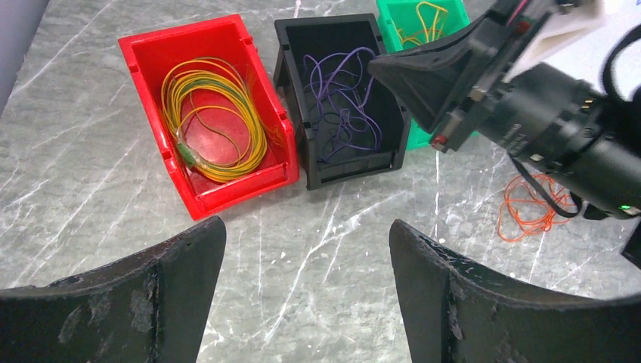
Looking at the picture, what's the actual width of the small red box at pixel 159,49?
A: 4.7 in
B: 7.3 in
A: 4.7 in
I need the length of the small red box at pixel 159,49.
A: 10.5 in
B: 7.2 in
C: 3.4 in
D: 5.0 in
B: 7.2 in
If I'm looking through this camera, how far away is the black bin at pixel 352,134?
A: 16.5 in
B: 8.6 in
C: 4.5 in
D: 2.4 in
A: 16.5 in
